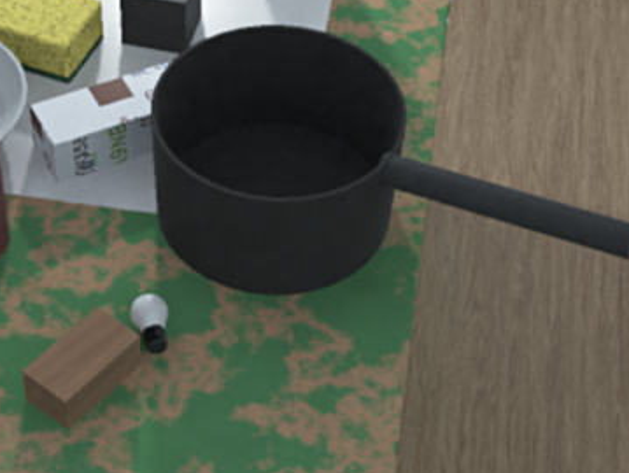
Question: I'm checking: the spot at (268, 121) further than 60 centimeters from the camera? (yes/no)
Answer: yes

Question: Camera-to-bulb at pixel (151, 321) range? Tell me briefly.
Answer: 97.9 centimeters or so.

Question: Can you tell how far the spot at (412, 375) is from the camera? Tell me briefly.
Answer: Roughly 179.4 centimeters.

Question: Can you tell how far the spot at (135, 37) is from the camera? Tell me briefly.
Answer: Close to 117.7 centimeters.

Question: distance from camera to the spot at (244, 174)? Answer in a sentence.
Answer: Its depth is about 109.2 centimeters.

